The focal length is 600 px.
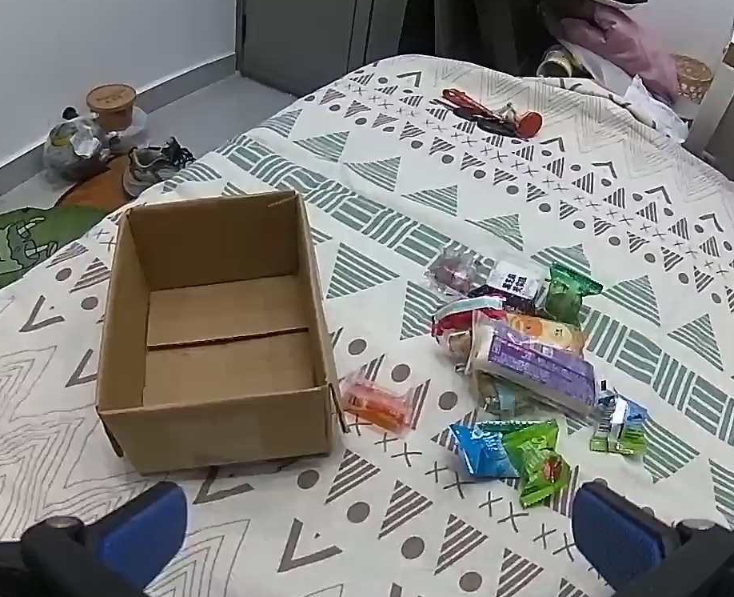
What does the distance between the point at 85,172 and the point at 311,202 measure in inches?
38.19

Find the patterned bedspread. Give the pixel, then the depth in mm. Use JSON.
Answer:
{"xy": [548, 196], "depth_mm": 686}

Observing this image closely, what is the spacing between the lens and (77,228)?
1216 mm

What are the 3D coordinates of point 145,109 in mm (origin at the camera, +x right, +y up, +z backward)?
(-646, 560, -1595)

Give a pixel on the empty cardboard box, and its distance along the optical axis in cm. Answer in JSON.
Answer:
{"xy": [216, 332], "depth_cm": 48.9}

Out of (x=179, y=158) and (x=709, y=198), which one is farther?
(x=179, y=158)

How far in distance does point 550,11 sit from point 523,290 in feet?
2.524

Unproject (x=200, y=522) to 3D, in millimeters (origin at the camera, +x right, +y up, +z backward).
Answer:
(-114, -150, -373)

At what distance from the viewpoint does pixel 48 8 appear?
1.168m

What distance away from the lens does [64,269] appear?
52.6 centimetres

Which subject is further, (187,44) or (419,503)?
(187,44)

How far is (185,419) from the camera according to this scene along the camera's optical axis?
1.142 ft

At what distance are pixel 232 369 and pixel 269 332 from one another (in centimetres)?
4.5

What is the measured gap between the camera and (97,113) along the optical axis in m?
1.337

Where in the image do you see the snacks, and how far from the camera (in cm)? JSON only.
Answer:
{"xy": [516, 364], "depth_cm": 43.6}

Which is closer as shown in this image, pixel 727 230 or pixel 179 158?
pixel 727 230

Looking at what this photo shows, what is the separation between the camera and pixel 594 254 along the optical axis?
0.612 metres

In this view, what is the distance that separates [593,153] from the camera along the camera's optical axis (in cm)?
77.6

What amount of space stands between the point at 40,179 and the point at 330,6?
911 millimetres

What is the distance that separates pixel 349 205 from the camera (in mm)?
639
